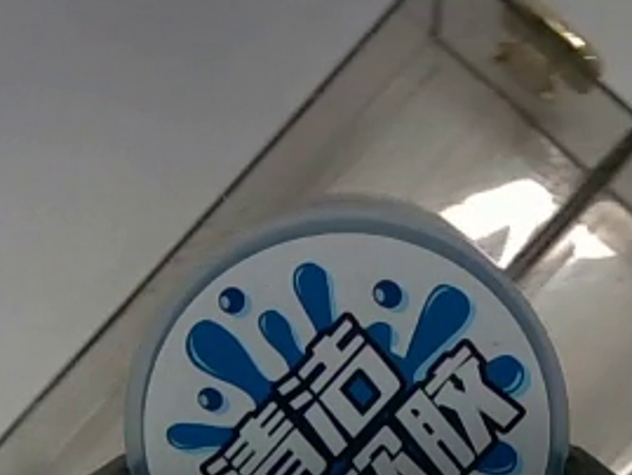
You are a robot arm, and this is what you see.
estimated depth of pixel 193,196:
336 mm
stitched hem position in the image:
stitched hem not found
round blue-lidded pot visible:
YES
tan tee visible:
NO
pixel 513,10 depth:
285 mm
